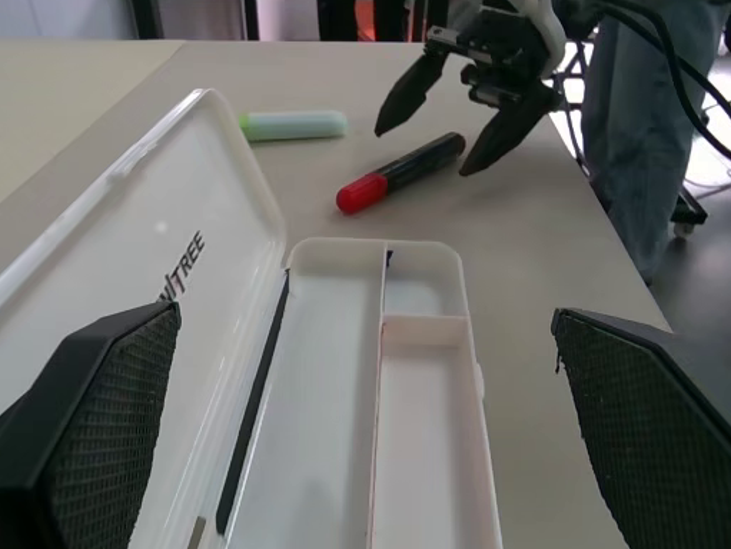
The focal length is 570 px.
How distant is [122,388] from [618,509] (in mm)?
72

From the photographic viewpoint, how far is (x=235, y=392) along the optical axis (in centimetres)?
21.5

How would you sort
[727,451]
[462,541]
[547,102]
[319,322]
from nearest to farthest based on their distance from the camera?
[727,451], [462,541], [319,322], [547,102]

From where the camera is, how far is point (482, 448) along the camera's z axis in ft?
0.631

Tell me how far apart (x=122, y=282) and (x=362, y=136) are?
0.311 meters

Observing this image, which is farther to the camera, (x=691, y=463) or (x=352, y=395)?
(x=352, y=395)

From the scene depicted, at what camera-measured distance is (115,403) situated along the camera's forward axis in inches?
2.78

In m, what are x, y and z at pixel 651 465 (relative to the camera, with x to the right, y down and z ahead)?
(0.037, 0.025, 0.074)

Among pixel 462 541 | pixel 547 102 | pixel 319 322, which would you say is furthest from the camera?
pixel 547 102

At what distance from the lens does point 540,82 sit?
0.351m

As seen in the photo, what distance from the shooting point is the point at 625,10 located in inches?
13.79

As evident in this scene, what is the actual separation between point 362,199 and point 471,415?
17.2cm

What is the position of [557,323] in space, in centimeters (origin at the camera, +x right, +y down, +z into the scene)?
(3.6, 0.9, 10.8)

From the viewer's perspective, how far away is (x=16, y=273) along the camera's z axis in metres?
0.122

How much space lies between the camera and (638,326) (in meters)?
0.086

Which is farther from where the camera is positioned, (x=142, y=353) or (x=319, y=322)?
(x=319, y=322)

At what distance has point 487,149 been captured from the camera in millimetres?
355

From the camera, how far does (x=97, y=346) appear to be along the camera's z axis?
0.231ft

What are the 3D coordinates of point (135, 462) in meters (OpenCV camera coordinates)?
(-0.033, 0.027, 0.077)

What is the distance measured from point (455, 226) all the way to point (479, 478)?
0.581 feet

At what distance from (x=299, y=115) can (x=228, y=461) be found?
314 millimetres
